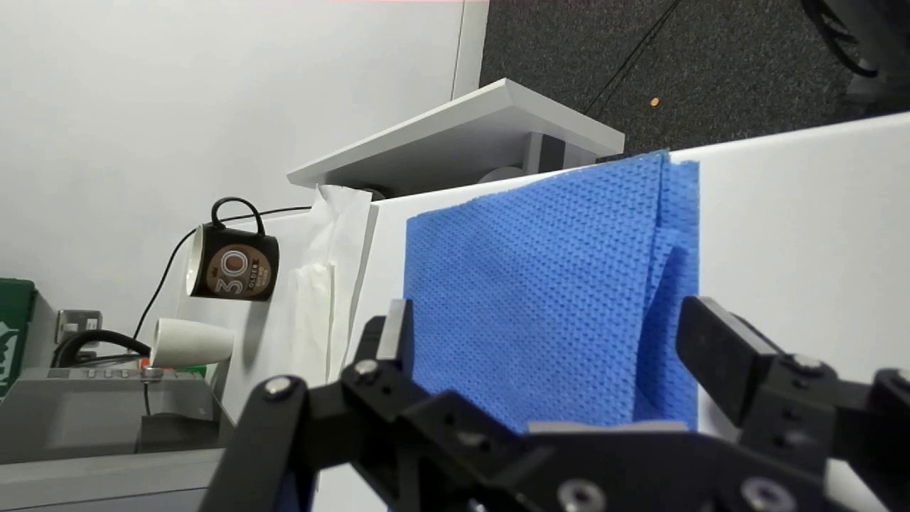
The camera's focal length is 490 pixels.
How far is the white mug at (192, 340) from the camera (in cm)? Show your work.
Actual size ≈ 6.3 cm
Endpoints: (190, 365), (194, 321)
Size in pixels = sqrt((194 - 190)^2 + (365 - 321)^2) = 44 px
Depth = focal length * actual size / size in pixels = 490 * 6.3 / 44 = 70.2 cm
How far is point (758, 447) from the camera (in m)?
0.08
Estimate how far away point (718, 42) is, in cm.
113.2
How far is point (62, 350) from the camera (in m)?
1.01
